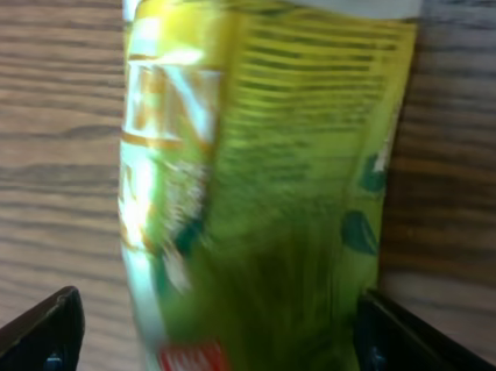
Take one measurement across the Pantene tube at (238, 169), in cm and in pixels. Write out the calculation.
Actual size ≈ 6.2 cm
Edges: (121, 166), (384, 174)
Size in pixels = √((384 − 121)² + (174 − 166)²) = 263 px
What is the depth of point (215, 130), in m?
0.07
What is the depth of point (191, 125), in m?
0.07
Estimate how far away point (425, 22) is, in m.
0.09
